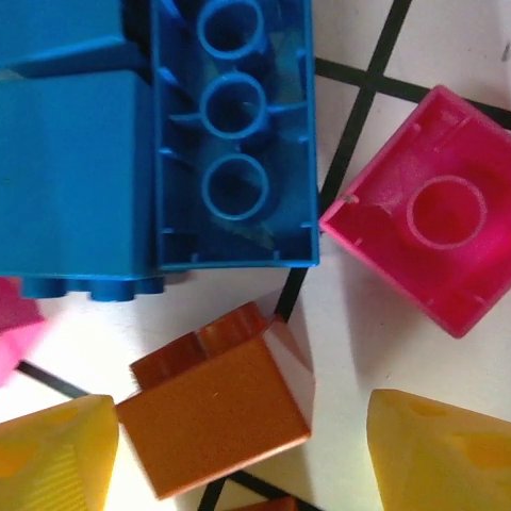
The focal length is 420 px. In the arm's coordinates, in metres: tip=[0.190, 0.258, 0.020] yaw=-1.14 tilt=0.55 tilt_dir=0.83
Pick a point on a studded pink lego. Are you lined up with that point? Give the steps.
Studded pink lego: at (455, 210)
Going straight down, the gripper lands at: (239, 415)
Gap right in the picture: about 0.042 m
Gap up in the picture: about 0.042 m
Picture right, in the arm's axes = (cos(yaw), sin(yaw)) = (cos(-1.14), sin(-1.14)) = (0.418, -0.909)
Picture up, in the arm's axes = (-sin(yaw), cos(yaw)) = (0.909, 0.418)
Move = gap right * picture right + gap up * picture up = 0.042 * (0.418, -0.909) + 0.042 * (0.909, 0.418) = (0.056, -0.021) m
Target = tip + move = (0.190, 0.258) + (0.056, -0.021) = (0.246, 0.237) m
Distance to move = sqrt(0.056^2 + (-0.021)^2) = 0.060 m
Lined up (within 0.02 m)? 0.060 >= 0.02, so no
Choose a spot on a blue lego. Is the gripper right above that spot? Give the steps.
Blue lego: at (236, 199)
Going straight down, the gripper lands at: (239, 415)
Gap right in the picture: about 0.001 m
Gap up in the picture: about 0.048 m
Picture right, in the arm's axes = (cos(yaw), sin(yaw)) = (cos(-1.14), sin(-1.14)) = (0.418, -0.909)
Picture up, in the arm's axes = (-sin(yaw), cos(yaw)) = (0.909, 0.418)
Move = gap right * picture right + gap up * picture up = 0.001 * (0.418, -0.909) + 0.048 * (0.909, 0.418) = (0.044, 0.019) m
Target = tip + move = (0.190, 0.258) + (0.044, 0.019) = (0.234, 0.277) m
Distance to move = sqrt(0.044^2 + 0.019^2) = 0.048 m
Lined up (within 0.02 m)? 0.048 >= 0.02, so no
